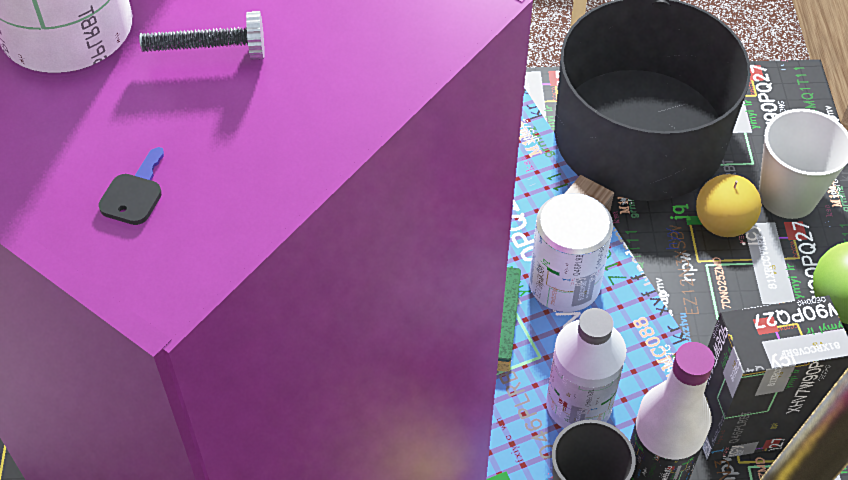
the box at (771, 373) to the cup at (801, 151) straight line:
382 millimetres.
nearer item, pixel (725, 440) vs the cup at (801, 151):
Pixel (725, 440).
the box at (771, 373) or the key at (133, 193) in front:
The key.
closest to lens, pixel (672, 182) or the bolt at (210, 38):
The bolt at (210, 38).
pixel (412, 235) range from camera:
696 millimetres.
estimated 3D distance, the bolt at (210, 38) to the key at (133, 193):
95 millimetres.
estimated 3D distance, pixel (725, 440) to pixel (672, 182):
310 millimetres.
